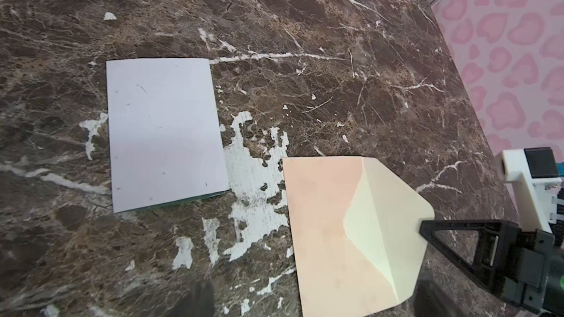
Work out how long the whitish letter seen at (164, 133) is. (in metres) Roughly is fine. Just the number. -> 0.13
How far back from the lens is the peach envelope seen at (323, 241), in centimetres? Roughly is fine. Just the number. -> 30
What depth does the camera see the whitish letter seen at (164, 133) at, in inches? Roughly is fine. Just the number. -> 10
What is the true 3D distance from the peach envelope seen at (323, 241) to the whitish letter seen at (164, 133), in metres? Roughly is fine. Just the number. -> 0.19
